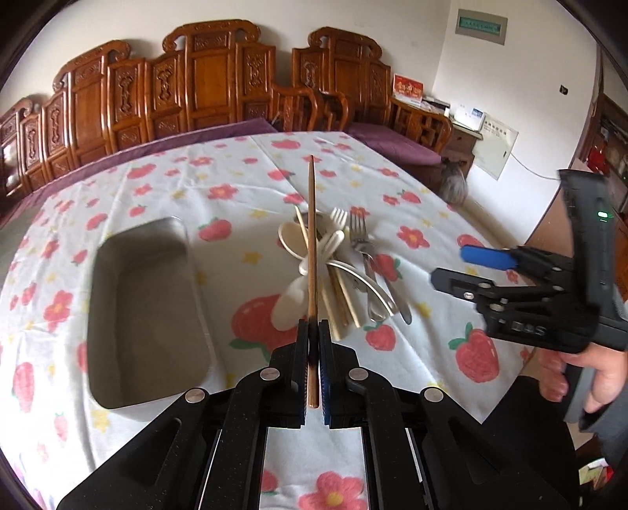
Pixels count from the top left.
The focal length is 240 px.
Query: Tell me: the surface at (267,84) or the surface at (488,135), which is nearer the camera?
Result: It looks like the surface at (267,84) is nearer.
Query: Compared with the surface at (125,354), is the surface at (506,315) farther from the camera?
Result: No
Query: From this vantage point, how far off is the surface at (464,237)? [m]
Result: Somewhere near 0.40 m.
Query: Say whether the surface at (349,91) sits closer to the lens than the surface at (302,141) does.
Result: No
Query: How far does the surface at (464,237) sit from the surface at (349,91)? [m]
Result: Somewhere around 1.31 m.
